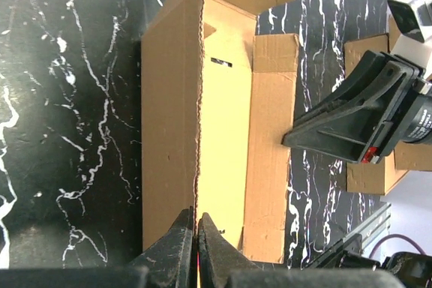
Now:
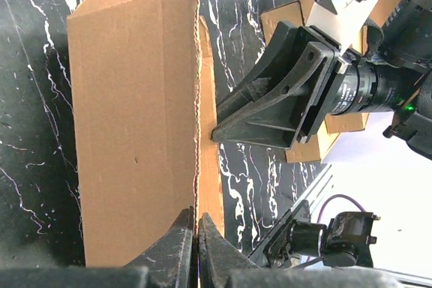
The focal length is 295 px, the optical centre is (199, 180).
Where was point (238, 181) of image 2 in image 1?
[298, 198]
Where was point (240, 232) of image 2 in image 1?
[292, 248]
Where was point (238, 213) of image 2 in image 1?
[293, 229]
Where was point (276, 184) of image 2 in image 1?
[333, 210]
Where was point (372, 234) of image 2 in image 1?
out of view
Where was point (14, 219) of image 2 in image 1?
[113, 185]
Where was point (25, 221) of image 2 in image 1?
[121, 189]
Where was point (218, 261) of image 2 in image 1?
on the gripper
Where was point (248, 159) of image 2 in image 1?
[311, 179]
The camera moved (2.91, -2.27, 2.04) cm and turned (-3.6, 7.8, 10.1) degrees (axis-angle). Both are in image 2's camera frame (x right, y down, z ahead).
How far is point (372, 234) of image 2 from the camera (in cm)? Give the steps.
Match in image 1: out of view, so can't triangulate
Estimated depth ≈ 45.6 cm
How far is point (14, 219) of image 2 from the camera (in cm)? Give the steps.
Match in image 1: (113, 185)
Lens distortion: small
Without the rotation = (113, 185) rotated by (3.6, -7.8, -10.1) degrees = (68, 186)
Shift in x = 68 - 14 = 54 px
Pixels from centre = 68 - 199 = -131 px
Depth = (focal length × move right - pixels from centre × move ahead) / shift = (295 × 2.91 - (-131) × 2.04) / 54 = (858.45 - (-267.24)) / 54 = 1125.69 / 54 = 20.8 cm
